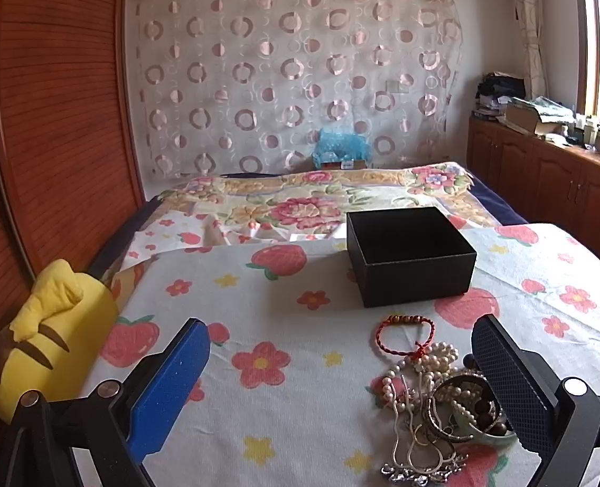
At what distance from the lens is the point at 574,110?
1.337 metres

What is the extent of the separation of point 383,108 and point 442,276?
2.001m

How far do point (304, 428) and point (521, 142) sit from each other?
1963 millimetres

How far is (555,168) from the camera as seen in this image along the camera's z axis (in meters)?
1.255

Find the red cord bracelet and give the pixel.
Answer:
(405,331)

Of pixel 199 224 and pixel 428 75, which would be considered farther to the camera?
pixel 428 75

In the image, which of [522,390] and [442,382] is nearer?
[522,390]

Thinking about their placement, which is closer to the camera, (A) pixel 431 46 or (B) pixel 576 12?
(B) pixel 576 12

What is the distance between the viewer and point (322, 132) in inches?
84.12

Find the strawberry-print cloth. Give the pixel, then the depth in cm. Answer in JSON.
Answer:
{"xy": [289, 302], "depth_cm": 36.4}

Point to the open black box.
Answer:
(410, 257)

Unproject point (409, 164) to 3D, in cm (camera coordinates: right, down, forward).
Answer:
(76.2, -55.8, 214.7)

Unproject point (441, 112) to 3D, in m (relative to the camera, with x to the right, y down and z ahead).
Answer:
(0.984, -0.930, 1.998)

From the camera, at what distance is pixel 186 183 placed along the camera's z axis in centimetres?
148.0

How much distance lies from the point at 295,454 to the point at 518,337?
0.244 metres

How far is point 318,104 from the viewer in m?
2.038

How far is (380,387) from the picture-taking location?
253mm

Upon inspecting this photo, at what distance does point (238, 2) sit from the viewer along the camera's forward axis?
1.664m

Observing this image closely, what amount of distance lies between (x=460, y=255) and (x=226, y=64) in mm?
2068

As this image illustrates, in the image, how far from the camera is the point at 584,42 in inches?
41.65
